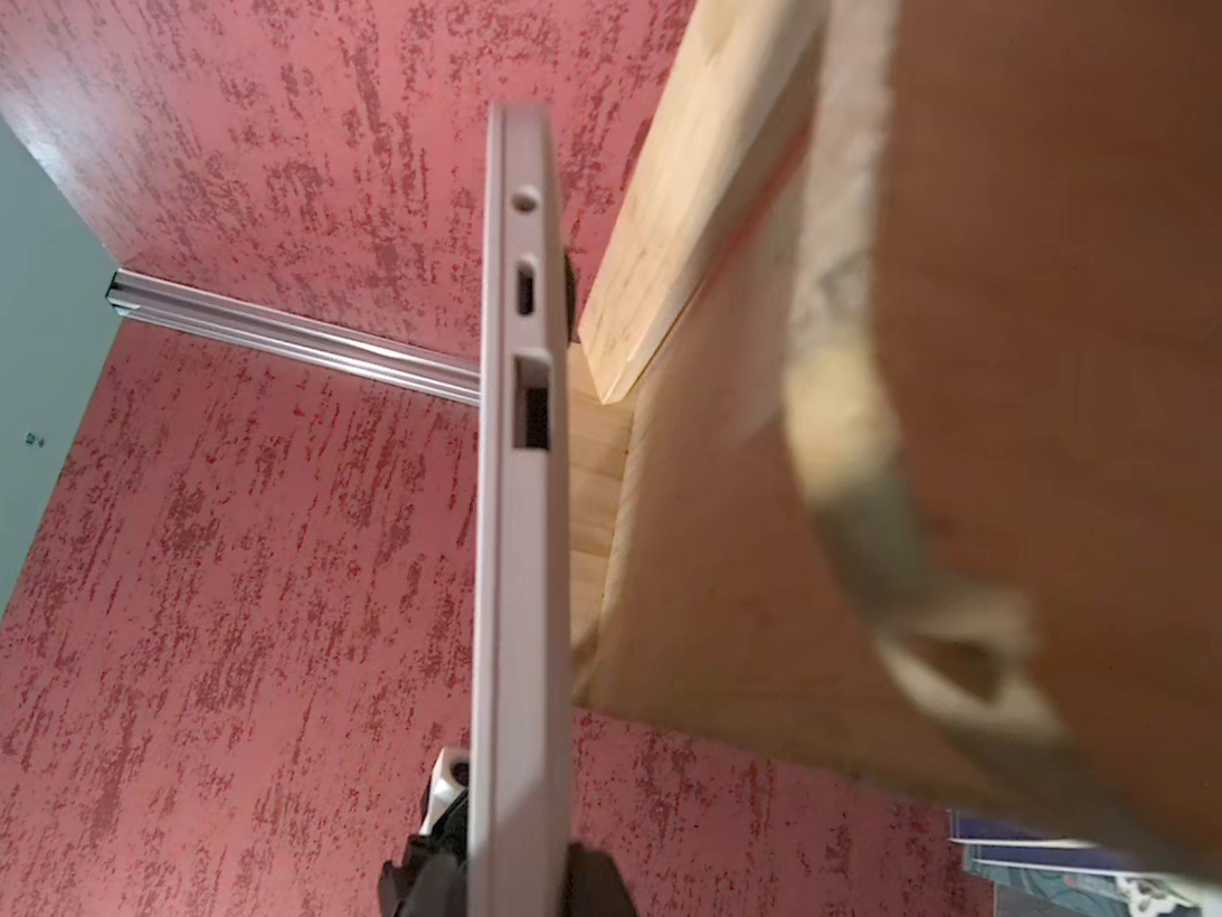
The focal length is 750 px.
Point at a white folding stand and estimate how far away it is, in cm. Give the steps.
Location: (518, 674)
Edges: (475, 630), (568, 632)
Apparent size = sqrt((568 - 475)^2 + (632 - 630)^2) = 93 px
Real size ≈ 1.0 cm
Distance from the camera = focal length * real size / apparent size = 750 * 1.0 / 93 = 8.1 cm
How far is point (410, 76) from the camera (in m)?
0.418
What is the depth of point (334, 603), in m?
0.780
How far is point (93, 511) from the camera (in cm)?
78.0
